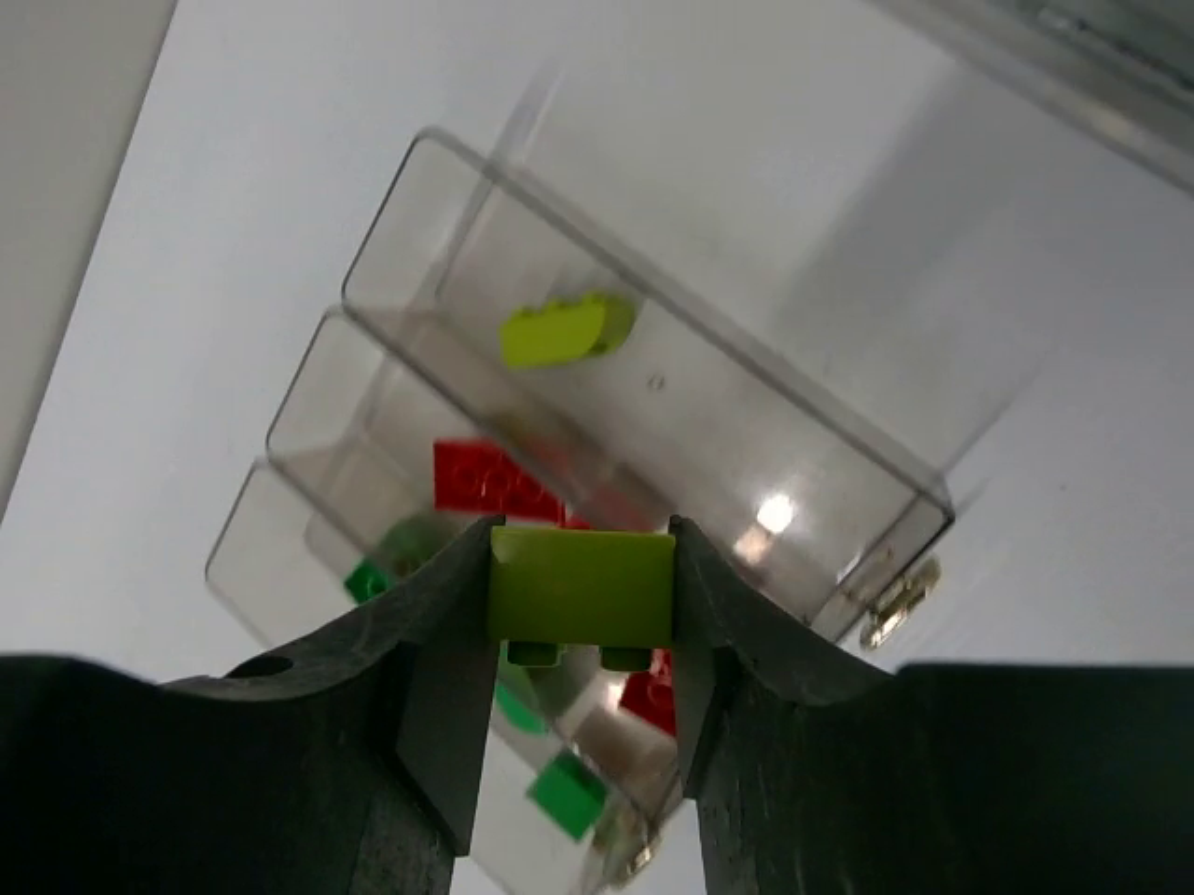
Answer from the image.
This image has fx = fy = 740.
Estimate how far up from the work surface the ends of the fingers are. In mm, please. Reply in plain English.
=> The tips are 161 mm up.
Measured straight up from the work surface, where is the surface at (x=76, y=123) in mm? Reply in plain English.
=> It's 25 mm up.
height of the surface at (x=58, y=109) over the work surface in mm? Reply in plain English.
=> It's 36 mm up.
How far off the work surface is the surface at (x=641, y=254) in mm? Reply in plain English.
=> It's 0 mm up.
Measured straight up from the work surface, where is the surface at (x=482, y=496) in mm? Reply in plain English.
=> Its height is 22 mm.
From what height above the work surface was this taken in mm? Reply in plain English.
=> It's 293 mm up.
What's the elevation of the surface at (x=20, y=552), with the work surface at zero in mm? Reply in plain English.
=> Its height is 0 mm.
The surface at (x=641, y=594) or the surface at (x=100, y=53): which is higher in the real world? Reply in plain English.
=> It's the surface at (x=641, y=594).
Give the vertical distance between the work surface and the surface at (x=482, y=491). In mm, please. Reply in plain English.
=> It's 23 mm up.
